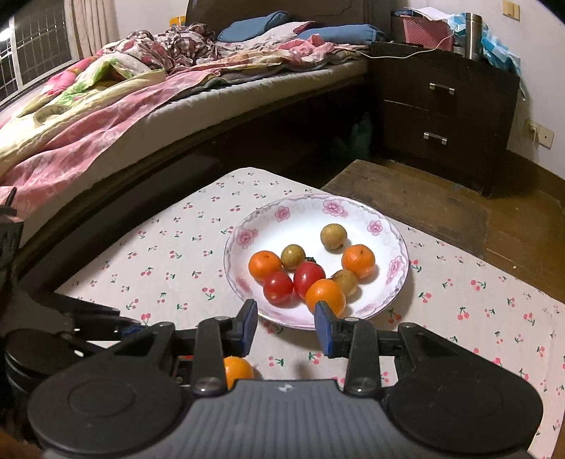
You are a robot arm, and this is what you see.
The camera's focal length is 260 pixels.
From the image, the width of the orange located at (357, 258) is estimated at 0.03 meters.
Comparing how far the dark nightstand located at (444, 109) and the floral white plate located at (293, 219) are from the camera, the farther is the dark nightstand.
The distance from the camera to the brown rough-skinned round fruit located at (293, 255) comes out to 0.26 meters.
